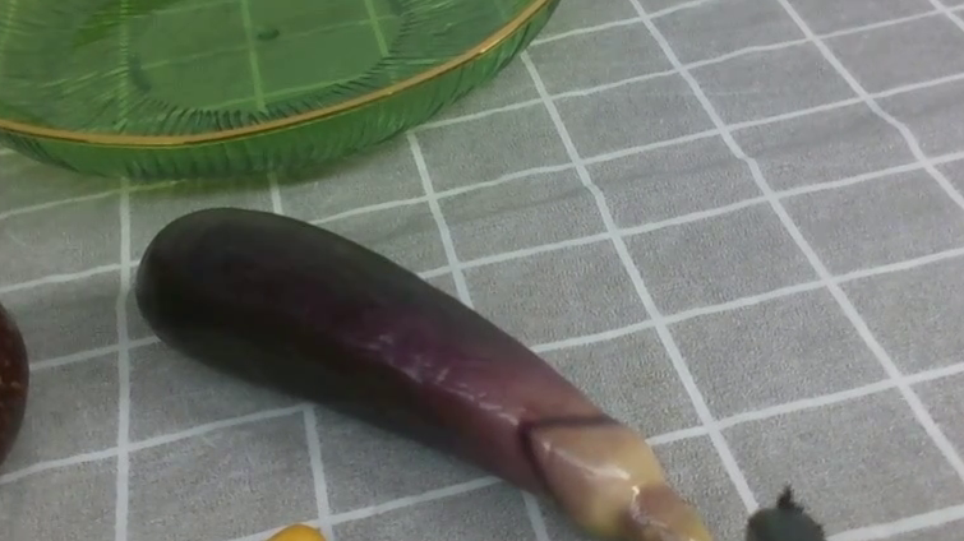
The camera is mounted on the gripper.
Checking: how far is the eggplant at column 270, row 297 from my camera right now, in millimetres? 281
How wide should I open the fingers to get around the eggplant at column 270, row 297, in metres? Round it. 0.03
